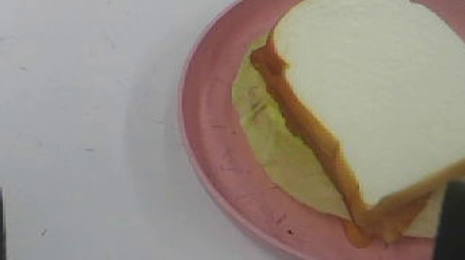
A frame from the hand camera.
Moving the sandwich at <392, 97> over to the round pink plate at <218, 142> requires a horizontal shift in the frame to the left.
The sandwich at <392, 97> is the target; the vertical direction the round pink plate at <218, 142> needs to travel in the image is up.
